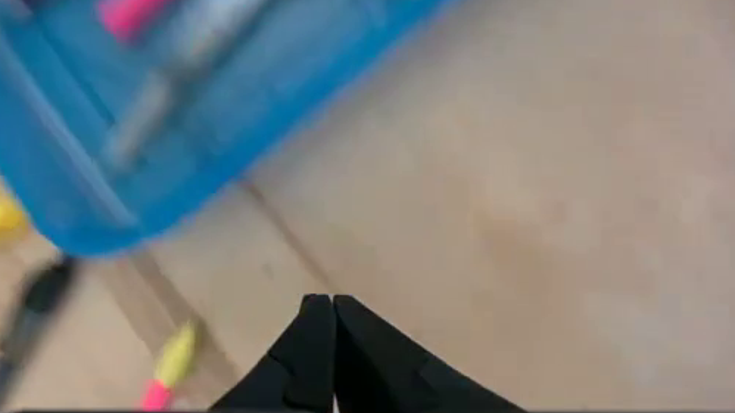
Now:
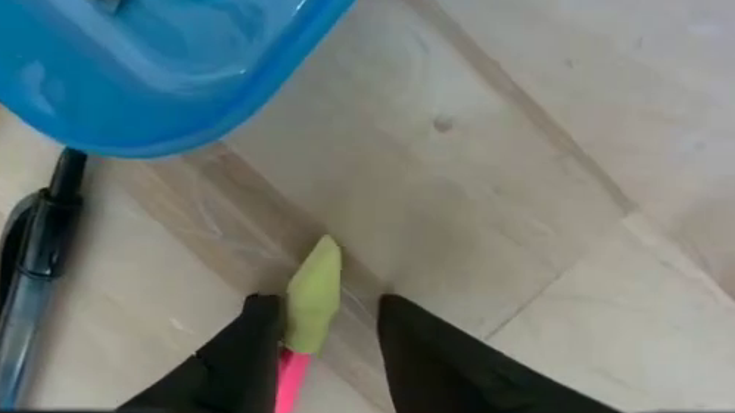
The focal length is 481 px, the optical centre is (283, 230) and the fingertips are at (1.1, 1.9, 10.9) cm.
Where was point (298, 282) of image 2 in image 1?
[169, 344]
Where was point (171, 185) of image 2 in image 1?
[122, 275]
